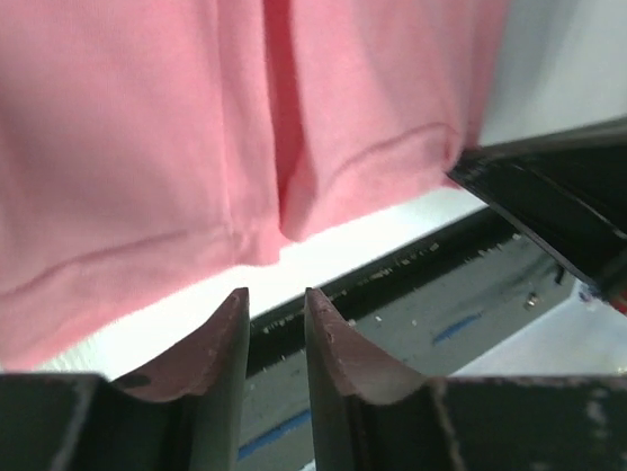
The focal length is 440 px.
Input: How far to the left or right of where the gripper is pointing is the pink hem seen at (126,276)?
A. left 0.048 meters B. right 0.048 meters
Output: A.
